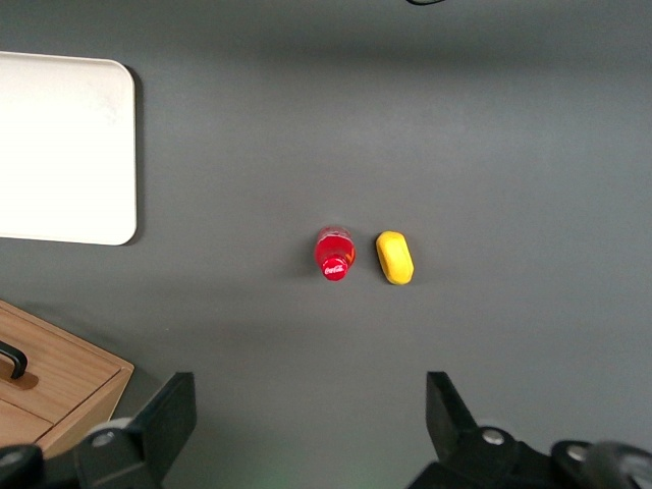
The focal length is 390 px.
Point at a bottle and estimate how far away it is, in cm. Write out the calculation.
Location: (333, 250)
Edge pixels: (315, 253), (355, 253)
Size in the image = 355 - 315 = 40 px
Real size ≈ 5.0 cm
Depth = focal length · real size / size in the image = 390 · 5.0 / 40 = 48.8 cm
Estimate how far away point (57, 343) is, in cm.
59.3
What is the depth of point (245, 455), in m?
0.668
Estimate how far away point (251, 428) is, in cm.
65.9
